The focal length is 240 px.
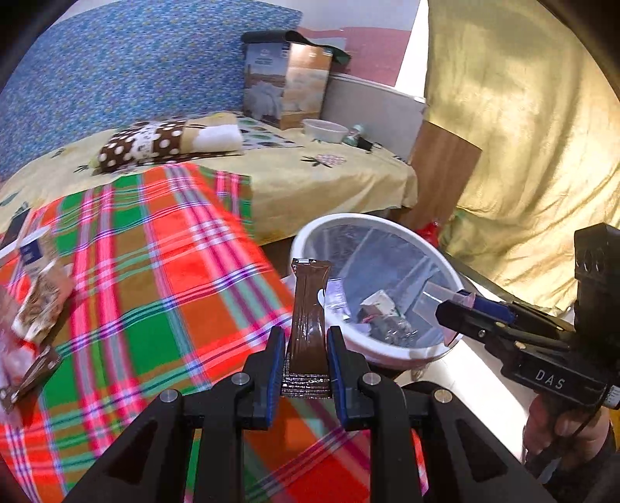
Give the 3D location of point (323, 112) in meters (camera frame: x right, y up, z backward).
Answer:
(0.095, 0.945, -1.195)

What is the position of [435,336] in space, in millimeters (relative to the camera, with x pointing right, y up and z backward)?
(168, -85, -275)

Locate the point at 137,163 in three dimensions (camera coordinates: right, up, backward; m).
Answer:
(-0.513, 0.325, -0.531)

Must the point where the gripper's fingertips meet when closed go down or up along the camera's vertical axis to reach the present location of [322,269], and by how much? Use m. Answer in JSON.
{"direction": "up", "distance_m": 0.036}

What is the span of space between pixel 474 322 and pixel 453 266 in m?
1.077

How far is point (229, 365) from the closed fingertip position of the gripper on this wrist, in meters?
0.073

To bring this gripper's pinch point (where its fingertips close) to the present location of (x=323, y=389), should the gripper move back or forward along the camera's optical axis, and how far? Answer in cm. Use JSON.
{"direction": "back", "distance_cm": 3.2}

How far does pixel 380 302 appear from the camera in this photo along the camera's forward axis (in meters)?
0.391

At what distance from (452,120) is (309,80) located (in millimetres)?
726

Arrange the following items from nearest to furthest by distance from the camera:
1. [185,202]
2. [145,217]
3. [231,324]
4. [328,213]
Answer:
[231,324], [145,217], [185,202], [328,213]

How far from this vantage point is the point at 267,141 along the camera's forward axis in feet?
2.834

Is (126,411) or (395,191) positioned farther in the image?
(395,191)

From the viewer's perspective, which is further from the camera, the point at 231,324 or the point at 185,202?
the point at 185,202

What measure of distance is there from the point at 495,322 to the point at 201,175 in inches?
18.39

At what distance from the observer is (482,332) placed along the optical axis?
0.119m

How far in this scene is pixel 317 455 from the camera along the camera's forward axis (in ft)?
0.407

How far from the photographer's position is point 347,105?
3.516 feet

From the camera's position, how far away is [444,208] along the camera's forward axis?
0.927 metres

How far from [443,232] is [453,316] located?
3.358ft

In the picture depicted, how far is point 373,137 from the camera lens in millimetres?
1057

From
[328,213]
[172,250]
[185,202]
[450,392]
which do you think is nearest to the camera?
[450,392]

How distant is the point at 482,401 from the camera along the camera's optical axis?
0.680m

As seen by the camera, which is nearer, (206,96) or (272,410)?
(272,410)

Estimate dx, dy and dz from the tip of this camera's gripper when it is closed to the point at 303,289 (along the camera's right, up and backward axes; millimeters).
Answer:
(-2, 25, -4)

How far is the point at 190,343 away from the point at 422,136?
1.132 metres

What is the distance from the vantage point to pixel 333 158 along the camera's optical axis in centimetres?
81.9

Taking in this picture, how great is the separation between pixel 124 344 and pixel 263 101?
133.1 centimetres
